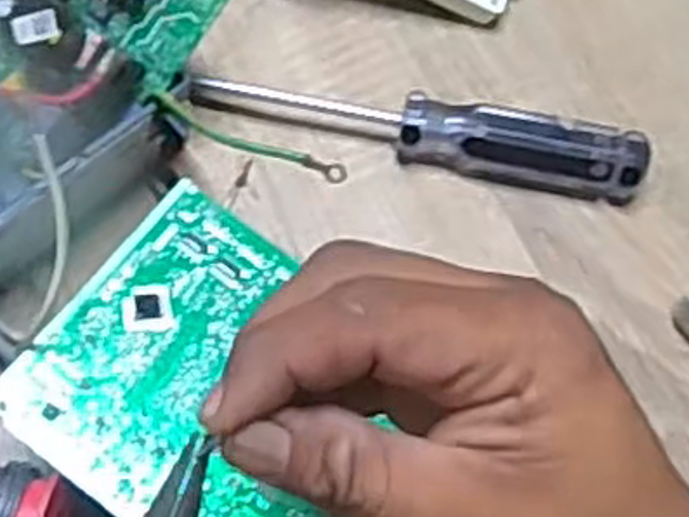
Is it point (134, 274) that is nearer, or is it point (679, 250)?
point (134, 274)

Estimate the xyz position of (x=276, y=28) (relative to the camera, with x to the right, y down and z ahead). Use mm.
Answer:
(-32, -105, 520)

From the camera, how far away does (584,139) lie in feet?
1.57

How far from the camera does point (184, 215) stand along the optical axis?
417 mm

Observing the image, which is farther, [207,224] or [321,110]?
[321,110]

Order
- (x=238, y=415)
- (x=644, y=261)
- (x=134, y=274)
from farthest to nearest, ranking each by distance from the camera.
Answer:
1. (x=644, y=261)
2. (x=134, y=274)
3. (x=238, y=415)

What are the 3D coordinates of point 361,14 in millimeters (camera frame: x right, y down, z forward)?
(7, -112, 525)

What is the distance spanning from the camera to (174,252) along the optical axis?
0.41 m

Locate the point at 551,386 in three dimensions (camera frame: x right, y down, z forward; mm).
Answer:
(47, 30, 265)

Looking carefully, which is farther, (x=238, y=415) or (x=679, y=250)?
(x=679, y=250)

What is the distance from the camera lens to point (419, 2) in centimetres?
52.9

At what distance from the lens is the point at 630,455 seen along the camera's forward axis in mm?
271

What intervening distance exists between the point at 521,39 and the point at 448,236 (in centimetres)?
11.0

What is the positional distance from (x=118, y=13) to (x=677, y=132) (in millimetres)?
246

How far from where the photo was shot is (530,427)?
0.26 metres

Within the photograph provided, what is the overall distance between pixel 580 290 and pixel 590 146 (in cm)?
6.0

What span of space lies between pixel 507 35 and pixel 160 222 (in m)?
0.20

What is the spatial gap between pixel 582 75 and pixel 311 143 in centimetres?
12.8

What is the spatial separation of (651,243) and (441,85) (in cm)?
11.5

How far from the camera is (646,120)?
512 mm

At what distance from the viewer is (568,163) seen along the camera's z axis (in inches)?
18.91

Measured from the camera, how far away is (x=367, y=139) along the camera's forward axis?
0.50m

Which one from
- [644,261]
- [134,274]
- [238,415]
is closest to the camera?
[238,415]
